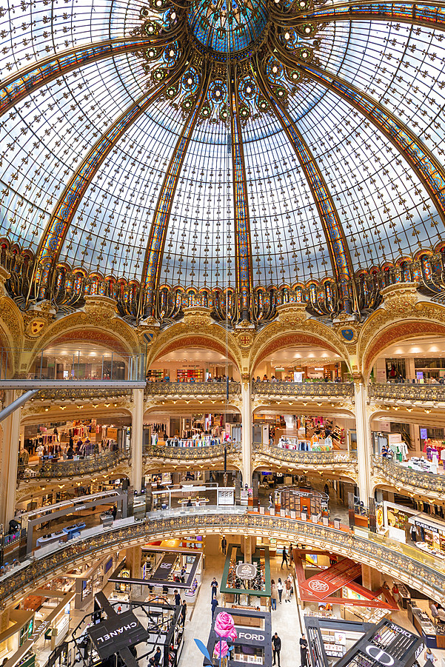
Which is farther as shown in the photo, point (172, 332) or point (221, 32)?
point (172, 332)

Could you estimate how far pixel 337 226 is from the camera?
2917cm

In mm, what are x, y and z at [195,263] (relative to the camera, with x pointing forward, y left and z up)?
(33259, 2404, 6153)

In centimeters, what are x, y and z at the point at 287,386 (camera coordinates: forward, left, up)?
(3163, -548, -444)

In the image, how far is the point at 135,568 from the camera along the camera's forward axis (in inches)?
1139

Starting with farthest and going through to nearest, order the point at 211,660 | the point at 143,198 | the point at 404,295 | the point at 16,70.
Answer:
1. the point at 143,198
2. the point at 404,295
3. the point at 16,70
4. the point at 211,660

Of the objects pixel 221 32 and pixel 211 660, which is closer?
pixel 211 660

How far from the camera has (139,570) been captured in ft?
96.1

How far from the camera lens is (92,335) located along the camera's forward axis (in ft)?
99.8

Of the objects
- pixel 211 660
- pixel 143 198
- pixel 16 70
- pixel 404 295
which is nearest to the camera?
pixel 211 660

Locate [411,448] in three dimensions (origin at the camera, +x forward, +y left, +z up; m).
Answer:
(31.86, -16.07, -9.85)

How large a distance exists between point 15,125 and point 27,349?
1358 centimetres

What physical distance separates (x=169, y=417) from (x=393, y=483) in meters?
20.8

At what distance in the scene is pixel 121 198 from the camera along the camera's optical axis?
29.0 metres

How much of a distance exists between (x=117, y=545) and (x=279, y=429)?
1807cm

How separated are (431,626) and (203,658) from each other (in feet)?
44.7

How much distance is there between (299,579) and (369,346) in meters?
17.6

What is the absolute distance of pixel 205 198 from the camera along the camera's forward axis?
30988mm

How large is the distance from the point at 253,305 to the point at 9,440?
20.8 m

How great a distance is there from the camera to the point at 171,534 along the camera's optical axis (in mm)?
27126

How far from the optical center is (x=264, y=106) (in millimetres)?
25735

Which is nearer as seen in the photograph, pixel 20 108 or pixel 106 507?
pixel 20 108

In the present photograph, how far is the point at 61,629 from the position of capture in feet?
72.4
